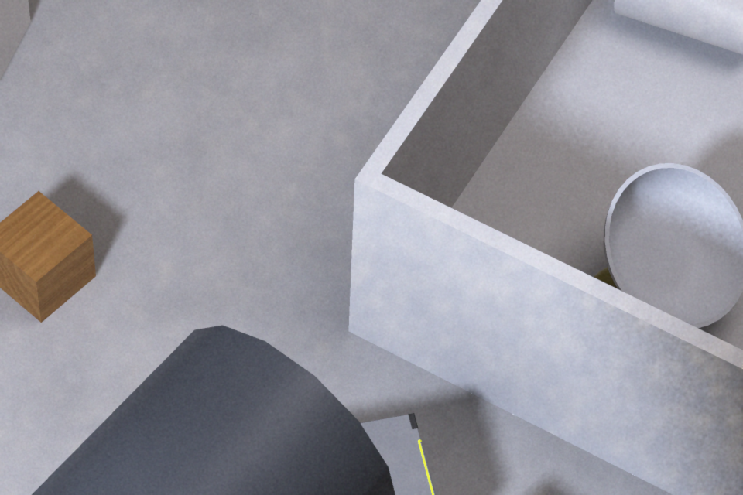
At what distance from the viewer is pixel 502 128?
1.957m

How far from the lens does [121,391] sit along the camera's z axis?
184.9 centimetres

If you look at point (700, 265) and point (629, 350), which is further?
point (700, 265)

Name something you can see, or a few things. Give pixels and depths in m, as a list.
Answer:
- cube (43, 256): 1.845 m

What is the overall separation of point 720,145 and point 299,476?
0.891 m

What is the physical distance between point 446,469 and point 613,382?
5.18 inches

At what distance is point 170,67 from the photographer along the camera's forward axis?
198.6cm

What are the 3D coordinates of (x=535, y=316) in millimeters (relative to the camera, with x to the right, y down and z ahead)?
(96, 41, 1746)

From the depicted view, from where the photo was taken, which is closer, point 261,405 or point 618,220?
point 261,405

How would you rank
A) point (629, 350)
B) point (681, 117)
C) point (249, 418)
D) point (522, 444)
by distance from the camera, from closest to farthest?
point (249, 418), point (629, 350), point (522, 444), point (681, 117)

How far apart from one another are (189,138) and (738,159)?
361mm

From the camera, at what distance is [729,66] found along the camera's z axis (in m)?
1.996

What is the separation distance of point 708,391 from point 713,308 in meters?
0.148

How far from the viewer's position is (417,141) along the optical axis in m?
1.779

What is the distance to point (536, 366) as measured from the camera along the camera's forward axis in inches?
70.42

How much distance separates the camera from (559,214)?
75.86 inches

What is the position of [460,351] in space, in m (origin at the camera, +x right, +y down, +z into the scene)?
(0.054, 0.064, 1.824)

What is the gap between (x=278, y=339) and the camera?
6.146 ft
